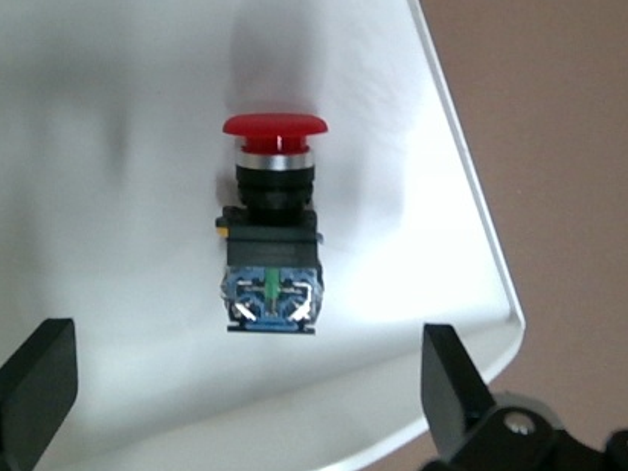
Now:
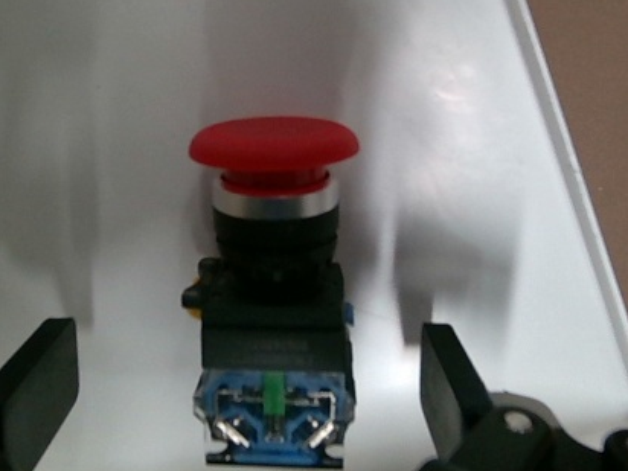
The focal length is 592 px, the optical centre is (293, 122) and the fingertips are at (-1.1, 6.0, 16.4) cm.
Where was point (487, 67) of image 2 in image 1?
[411, 85]
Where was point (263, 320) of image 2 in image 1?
[267, 234]
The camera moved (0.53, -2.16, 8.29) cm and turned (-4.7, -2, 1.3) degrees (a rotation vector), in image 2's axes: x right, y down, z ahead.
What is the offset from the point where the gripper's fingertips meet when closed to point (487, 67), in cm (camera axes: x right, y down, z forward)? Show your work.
Same point in image 1: (411, 85)
Lens distortion: small
Corrected for the turn = (411, 85) rotated by (4.7, 2, -1.3) degrees = (432, 32)
Parallax in x = 432 - 487 = -55 px
Pixels from centre = 432 - 293 = 139 px
Depth = (focal length · move right - pixels from centre · move ahead) / parallax = (592 · 0.53 - 139 · 8.29) / (-55) = (313.76 - 1152.31) / (-55) = -838.55 / (-55) = 15.2 cm
Right of the camera = (x - centre x) · depth / focal length = (487 - 293) · 15.2 / 592 = 5.0 cm
Down from the camera = (y - centre y) · depth / focal length = (67 - 122) · 15.2 / 592 = -1.4 cm
Offset = (right, down, depth) - fingertips = (5.0, -1.4, 15.2) - (-1.1, 6.0, 16.4) = (6.1, -7.4, -1.2) cm
If I closed now, would that point be between the fingertips? no
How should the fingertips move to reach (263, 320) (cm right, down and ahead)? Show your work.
Same point in image 1: (267, 234)
Lens distortion: small
Corrected for the turn = (267, 234) rotated by (4.7, 2, -1.3) degrees = (290, 185)
Parallax in y = 185 - 320 = -135 px
Pixels from centre = 185 - 122 = 63 px
Depth = (focal length · move down - pixels from centre · move ahead) / parallax = (592 · (-2.16) - 63 · 8.29) / (-135) = (-1278.72 - 522.27) / (-135) = -1800.99 / (-135) = 13.3 cm
Right of the camera = (x - centre x) · depth / focal length = (263 - 293) · 13.3 / 592 = -0.7 cm
Down from the camera = (y - centre y) · depth / focal length = (320 - 122) · 13.3 / 592 = 4.4 cm
Offset = (right, down, depth) - fingertips = (-0.7, 4.4, 13.3) - (-1.1, 6.0, 16.4) = (0.4, -1.6, -3.1) cm
If I closed now, would that point be between the fingertips? no
